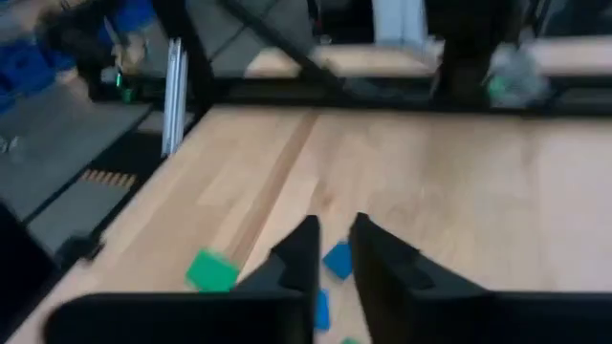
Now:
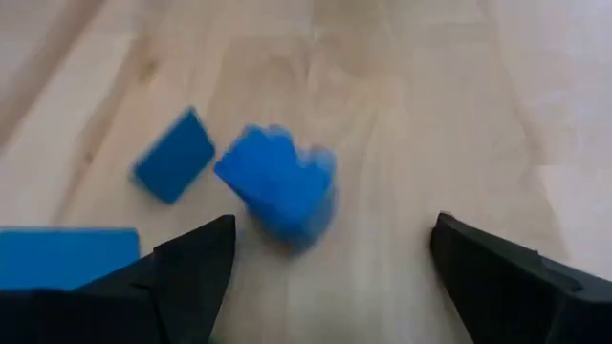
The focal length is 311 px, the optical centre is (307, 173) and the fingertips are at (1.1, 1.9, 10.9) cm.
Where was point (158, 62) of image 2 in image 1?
[331, 198]
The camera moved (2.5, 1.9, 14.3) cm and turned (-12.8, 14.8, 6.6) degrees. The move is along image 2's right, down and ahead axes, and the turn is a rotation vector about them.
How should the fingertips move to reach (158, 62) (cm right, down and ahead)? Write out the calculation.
Same point in image 1: (331, 198)
Lens distortion: small
With the camera's turn undone = (331, 198) rotated by (12.8, -14.8, -6.6) degrees = (248, 130)
Disparity in x = 248 − 158 = 90 px
Pixels from centre = 248 − 307 = -59 px
Depth = (focal length × move right − pixels from centre × move ahead) ÷ disparity = (311 × 2.5 − (-59) × 14.3) ÷ 90 = (777.5 − (-843.7)) ÷ 90 = 1621.2 ÷ 90 = 18.0 cm
Right of the camera = (x − centre x) × depth ÷ focal length = (158 − 307) × 18.0 ÷ 311 = -8.6 cm
Down from the camera = (y − centre y) × depth ÷ focal length = (62 − 173) × 18.0 ÷ 311 = -6.4 cm
From the fingertips = (right, down, depth) − fingertips = (-8.6, -6.4, 18.0) − (1.1, 1.9, 10.9) = (-9.7, -8.3, 7.1) cm
Between the fingers? no
